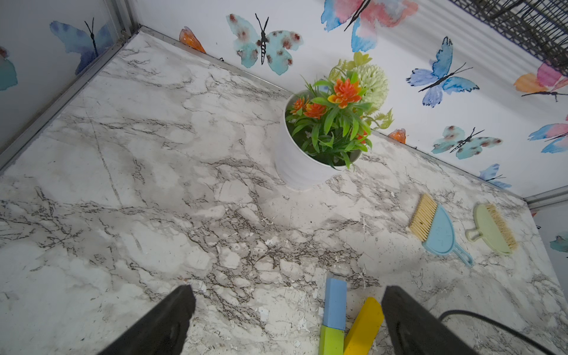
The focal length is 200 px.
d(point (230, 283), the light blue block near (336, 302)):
16 centimetres
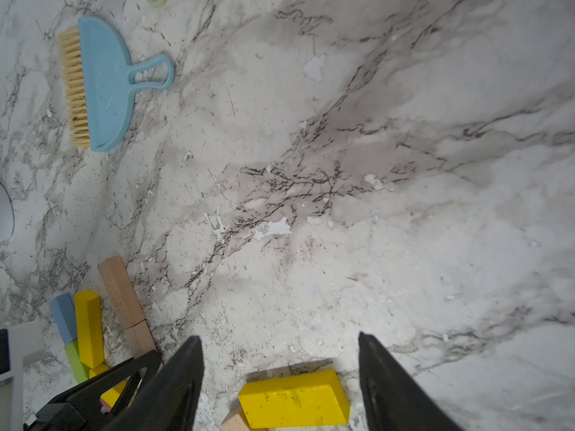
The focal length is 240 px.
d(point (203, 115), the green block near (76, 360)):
36 centimetres
